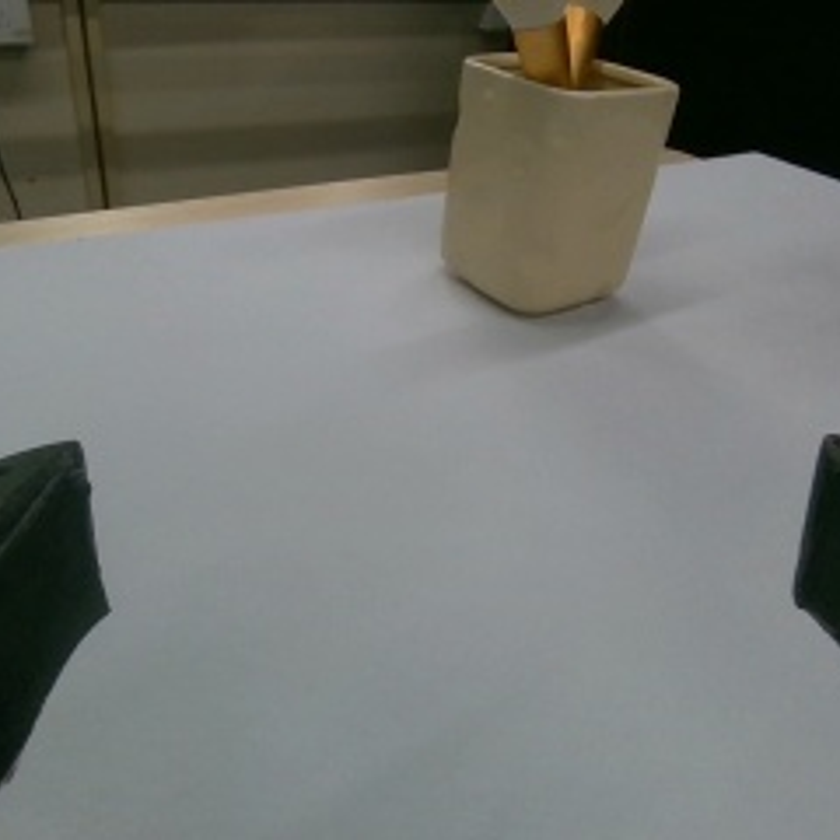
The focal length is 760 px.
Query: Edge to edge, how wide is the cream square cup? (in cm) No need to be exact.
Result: 10 centimetres
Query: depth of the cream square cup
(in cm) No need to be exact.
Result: 33 centimetres
